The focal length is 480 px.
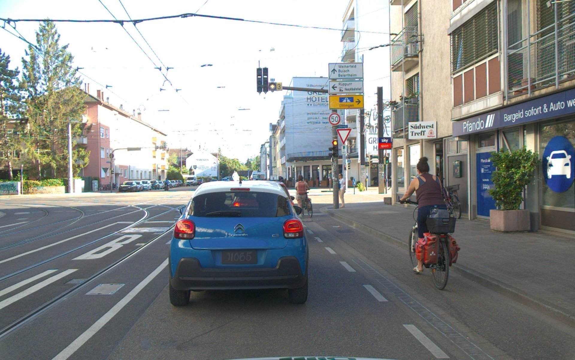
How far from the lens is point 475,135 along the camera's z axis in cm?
1477

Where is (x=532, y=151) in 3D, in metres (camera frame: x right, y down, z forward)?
(5.69, -0.57, 11.46)

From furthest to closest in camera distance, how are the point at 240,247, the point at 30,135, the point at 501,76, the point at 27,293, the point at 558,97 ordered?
the point at 30,135, the point at 501,76, the point at 558,97, the point at 27,293, the point at 240,247

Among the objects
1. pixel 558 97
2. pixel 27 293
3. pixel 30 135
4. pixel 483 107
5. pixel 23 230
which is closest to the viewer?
pixel 27 293

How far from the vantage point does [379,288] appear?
6.98 m

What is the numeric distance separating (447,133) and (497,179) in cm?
524

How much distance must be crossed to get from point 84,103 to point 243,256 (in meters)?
70.0

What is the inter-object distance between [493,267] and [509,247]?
1.79m

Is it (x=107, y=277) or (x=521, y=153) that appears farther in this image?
(x=521, y=153)

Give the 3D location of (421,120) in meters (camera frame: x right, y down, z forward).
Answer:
(5.08, -2.12, 19.01)

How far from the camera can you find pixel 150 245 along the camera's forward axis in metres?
11.2

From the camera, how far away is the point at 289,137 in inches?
2921

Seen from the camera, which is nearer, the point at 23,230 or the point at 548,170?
the point at 548,170

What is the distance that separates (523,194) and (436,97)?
22.0 feet

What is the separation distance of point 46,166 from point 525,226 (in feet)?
209

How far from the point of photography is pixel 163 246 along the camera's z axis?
36.4ft

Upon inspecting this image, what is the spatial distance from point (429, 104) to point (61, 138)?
2188 inches

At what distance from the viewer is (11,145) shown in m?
60.0

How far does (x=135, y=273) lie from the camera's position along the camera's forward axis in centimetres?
803

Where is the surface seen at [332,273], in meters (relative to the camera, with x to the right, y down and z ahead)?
(0.66, 1.51, 7.96)

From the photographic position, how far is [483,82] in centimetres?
1290

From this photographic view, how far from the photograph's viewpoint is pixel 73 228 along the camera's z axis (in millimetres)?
15289

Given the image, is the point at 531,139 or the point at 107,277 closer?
the point at 107,277
